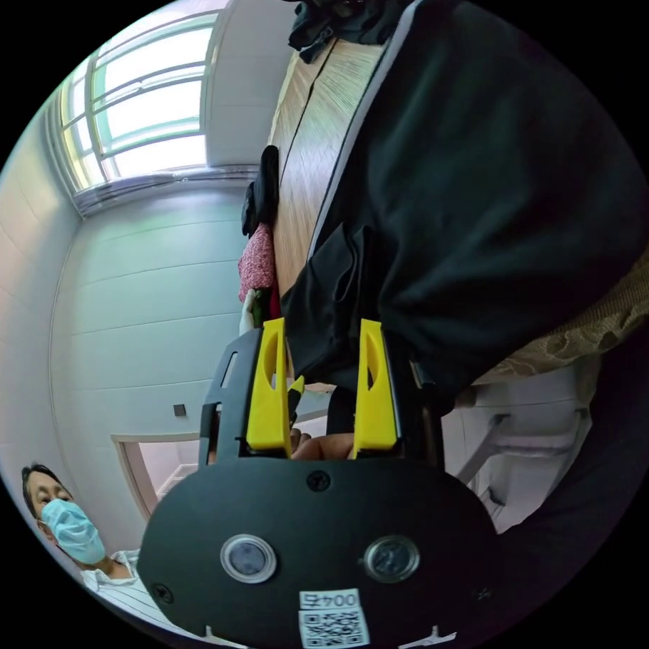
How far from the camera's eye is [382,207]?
209 millimetres

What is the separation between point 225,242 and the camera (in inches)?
85.52

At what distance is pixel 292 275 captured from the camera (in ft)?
2.46

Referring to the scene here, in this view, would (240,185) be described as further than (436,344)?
Yes

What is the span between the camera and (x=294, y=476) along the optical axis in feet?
0.14

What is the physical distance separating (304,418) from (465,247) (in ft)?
7.49

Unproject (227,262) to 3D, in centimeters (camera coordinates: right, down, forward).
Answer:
(-114.7, -73.4, 212.8)

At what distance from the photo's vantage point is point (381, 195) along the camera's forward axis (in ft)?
0.68

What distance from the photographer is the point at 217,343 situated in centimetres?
190.5

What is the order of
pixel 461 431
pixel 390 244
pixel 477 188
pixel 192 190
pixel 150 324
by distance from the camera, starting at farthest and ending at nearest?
pixel 192 190, pixel 150 324, pixel 461 431, pixel 390 244, pixel 477 188

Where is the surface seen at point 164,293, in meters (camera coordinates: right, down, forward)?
(-1.792, -0.359, 1.788)

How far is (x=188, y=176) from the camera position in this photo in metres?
1.92

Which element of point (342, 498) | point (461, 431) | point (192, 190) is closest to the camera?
point (342, 498)

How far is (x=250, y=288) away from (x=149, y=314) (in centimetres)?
159.9

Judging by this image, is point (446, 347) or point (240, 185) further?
point (240, 185)

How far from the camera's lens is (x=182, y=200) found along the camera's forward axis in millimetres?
2063

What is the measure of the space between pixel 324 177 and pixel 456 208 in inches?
15.53

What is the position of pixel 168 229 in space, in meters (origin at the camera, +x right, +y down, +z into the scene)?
(-2.016, -1.251, 1.937)

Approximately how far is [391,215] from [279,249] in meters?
0.86

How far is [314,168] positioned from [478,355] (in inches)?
22.94

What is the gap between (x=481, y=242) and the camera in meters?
0.12

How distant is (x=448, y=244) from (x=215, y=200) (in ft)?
10.29
